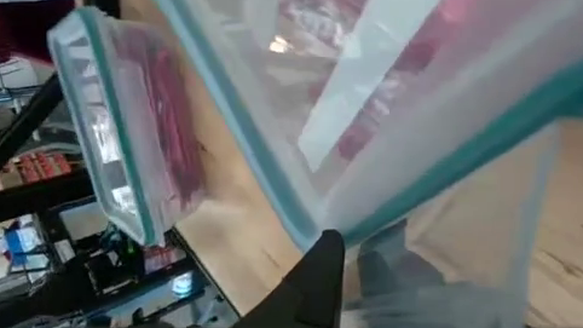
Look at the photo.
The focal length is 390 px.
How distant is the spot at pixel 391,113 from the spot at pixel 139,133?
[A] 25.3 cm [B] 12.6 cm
A

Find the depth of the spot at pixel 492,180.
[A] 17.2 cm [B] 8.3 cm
A

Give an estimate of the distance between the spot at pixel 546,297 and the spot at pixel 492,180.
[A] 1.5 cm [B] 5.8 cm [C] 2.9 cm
B

